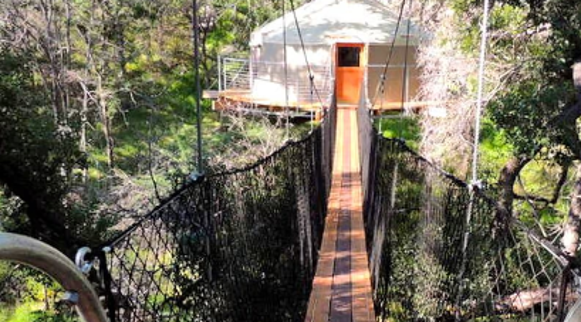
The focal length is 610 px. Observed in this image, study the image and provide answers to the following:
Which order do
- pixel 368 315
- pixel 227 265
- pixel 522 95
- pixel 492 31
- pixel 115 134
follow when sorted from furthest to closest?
pixel 115 134 > pixel 492 31 > pixel 522 95 > pixel 368 315 > pixel 227 265

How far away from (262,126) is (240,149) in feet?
2.59

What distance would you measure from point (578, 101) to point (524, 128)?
1.57 ft

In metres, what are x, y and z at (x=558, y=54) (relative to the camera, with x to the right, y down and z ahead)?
(1.87, -0.75, 4.06)

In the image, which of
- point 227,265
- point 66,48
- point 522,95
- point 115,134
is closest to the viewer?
point 227,265

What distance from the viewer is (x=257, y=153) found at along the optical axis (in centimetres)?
806

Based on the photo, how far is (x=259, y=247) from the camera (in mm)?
2513

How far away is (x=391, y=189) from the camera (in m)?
3.50

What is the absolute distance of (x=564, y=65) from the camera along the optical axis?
4157 mm

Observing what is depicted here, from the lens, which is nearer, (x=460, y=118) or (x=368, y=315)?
(x=368, y=315)

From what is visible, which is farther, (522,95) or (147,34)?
(147,34)

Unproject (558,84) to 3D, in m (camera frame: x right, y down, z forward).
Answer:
(1.92, -0.55, 4.16)

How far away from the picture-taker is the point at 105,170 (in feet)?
32.1

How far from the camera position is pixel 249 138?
9.31m

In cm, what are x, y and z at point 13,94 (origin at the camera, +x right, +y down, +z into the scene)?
(-153, -37, 361)

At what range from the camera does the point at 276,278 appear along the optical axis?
2684 millimetres

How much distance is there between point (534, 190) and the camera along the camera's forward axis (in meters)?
6.79

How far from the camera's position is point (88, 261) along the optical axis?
863 millimetres

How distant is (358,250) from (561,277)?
3.06 meters

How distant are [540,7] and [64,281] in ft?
13.2

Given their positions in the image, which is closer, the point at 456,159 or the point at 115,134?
the point at 456,159

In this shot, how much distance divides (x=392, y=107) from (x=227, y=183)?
756 centimetres

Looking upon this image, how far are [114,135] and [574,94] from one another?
30.4 feet
